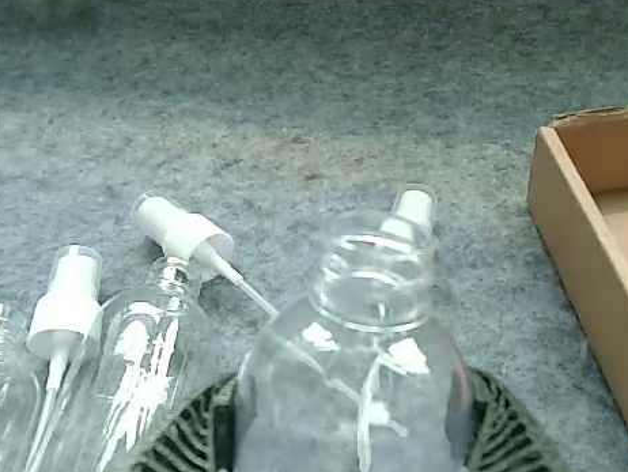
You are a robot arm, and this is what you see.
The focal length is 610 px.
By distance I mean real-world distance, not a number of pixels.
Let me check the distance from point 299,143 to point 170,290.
around 116 mm

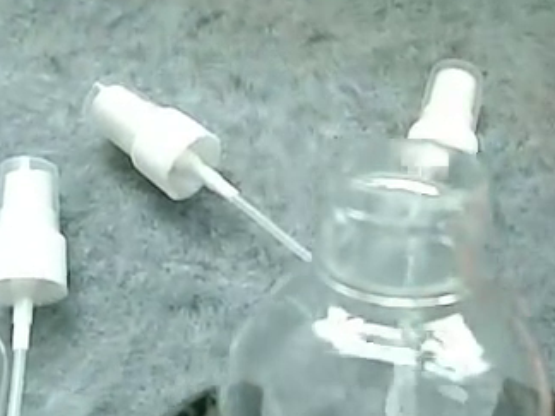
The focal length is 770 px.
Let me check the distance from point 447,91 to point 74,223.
around 123 mm

